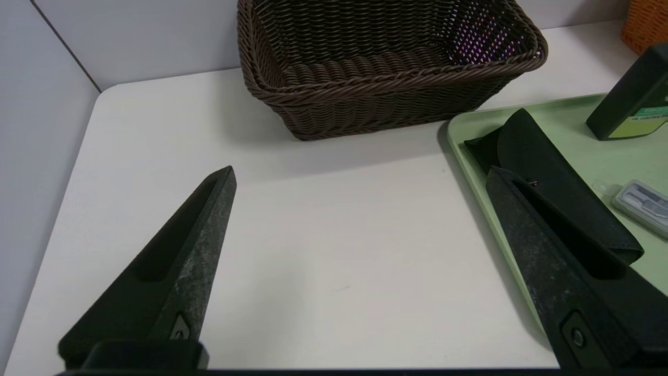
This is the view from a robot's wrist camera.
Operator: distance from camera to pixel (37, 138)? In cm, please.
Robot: I'd estimate 34.7 centimeters.
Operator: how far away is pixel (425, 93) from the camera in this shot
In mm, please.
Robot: 337 millimeters from the camera.
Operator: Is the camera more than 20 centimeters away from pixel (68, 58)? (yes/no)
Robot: yes
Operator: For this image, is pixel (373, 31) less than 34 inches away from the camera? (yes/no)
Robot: yes
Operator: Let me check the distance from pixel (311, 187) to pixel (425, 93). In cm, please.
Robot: Around 15.0 centimeters, point to point.
